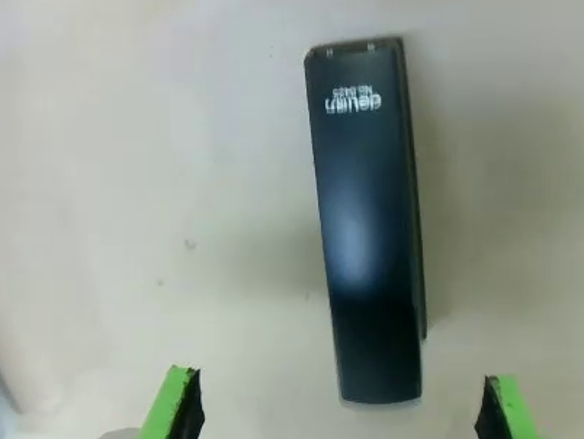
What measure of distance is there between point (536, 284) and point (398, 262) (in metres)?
0.084

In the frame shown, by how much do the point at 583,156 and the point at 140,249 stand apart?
18.7cm

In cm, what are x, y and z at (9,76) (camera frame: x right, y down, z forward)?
(-12.8, -6.4, 20.8)

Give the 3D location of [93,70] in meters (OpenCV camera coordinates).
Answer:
(-0.082, -0.061, 0.200)

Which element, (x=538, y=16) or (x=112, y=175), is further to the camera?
(x=112, y=175)

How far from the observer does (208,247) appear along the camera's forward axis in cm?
21.9

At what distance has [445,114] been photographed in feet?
0.592

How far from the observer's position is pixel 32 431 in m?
0.303

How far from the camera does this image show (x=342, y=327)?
16.0cm

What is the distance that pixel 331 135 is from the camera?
14.9 cm

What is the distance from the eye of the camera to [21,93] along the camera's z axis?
0.689 ft

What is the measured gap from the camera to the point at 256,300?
22.5cm

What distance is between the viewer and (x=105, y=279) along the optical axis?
0.238 metres

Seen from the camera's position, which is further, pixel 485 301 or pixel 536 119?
pixel 485 301

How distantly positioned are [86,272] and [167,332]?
0.159 feet

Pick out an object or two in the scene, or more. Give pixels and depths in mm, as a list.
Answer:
- black stapler (366, 227): 150 mm

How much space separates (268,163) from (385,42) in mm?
70

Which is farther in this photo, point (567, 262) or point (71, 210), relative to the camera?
point (71, 210)
